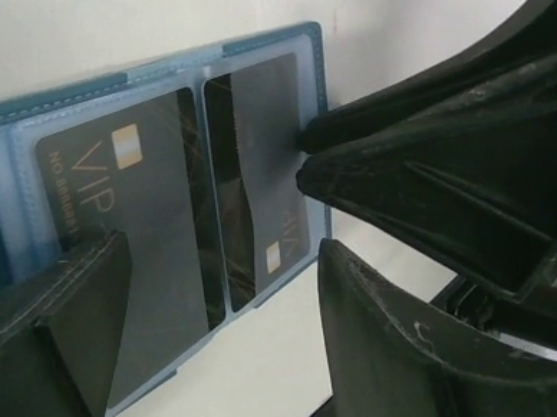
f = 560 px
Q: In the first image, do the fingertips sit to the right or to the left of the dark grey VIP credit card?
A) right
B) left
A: A)
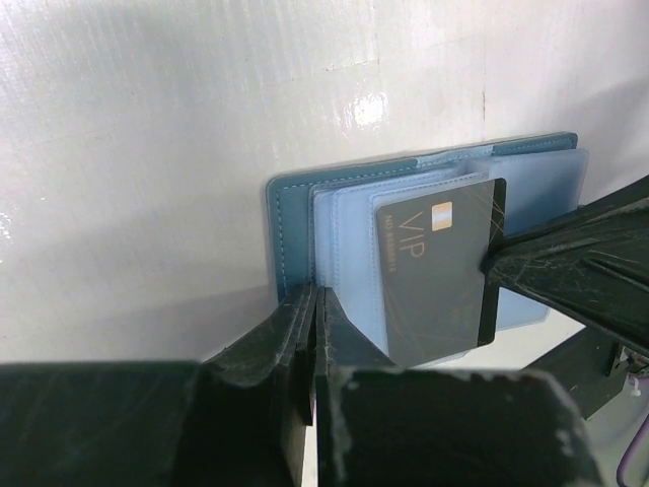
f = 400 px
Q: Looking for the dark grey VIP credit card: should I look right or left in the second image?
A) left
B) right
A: B)
